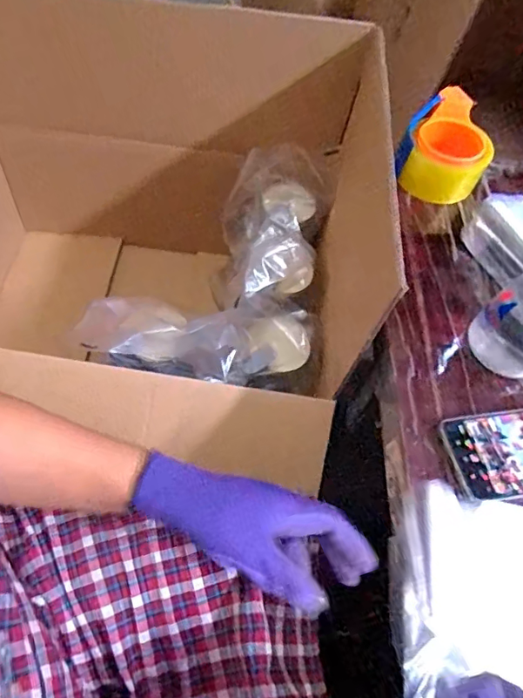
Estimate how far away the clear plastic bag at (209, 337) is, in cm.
67.1
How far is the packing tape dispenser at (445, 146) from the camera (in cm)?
63.8
